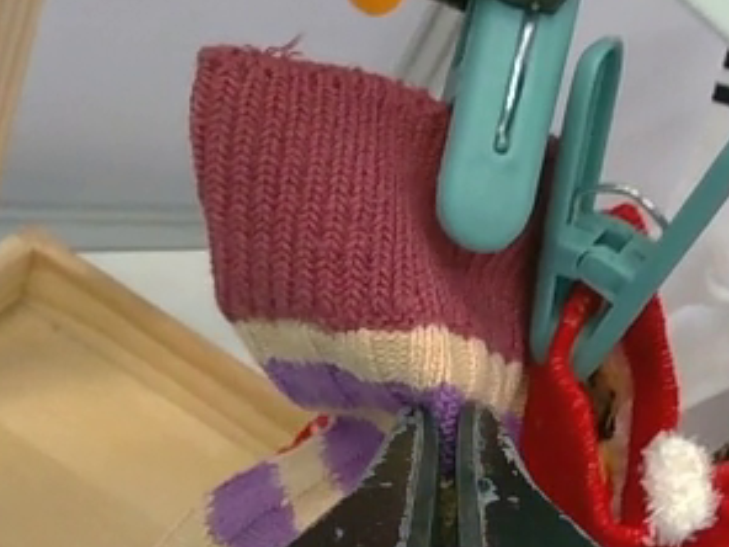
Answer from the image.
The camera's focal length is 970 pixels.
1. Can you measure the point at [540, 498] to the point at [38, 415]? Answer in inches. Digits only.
20.0
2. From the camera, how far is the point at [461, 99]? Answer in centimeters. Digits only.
14.1
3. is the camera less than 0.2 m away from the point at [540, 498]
yes
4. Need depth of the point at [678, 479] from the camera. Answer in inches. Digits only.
5.9
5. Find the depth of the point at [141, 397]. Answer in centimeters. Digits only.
60.4
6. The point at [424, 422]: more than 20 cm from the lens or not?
no
